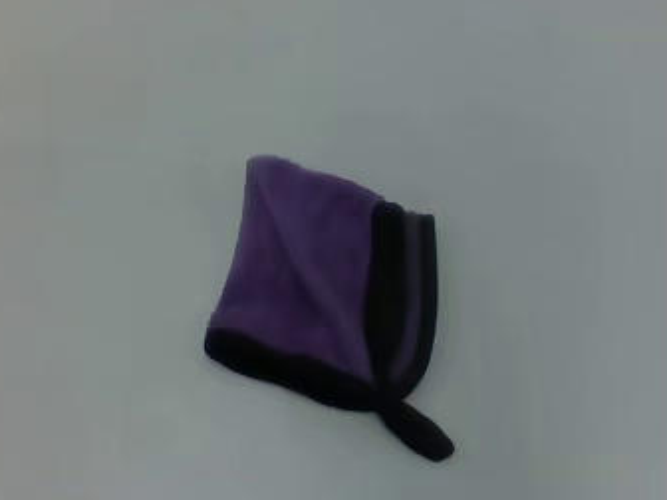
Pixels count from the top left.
**Question:** I need the actual distance from the spot at column 26, row 439 to the spot at column 68, row 46, not the on-screen one.
**Answer:** 21.8cm.

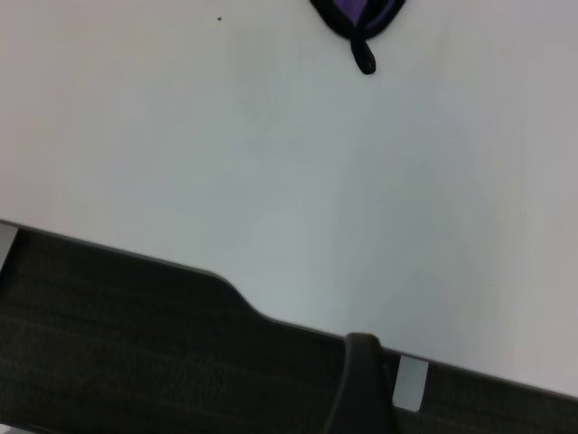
**Question:** I need the actual distance from the spot at column 378, row 407 to the spot at column 70, row 411, not the on-screen one.
**Answer:** 136.0cm.

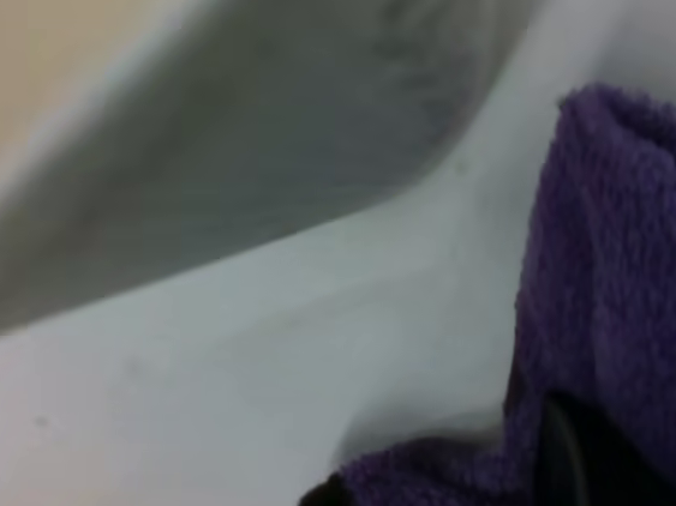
**Question:** I need the actual distance from the spot at column 468, row 267 to the spot at column 674, row 450, not the on-screen one.
**Answer:** 4.9cm.

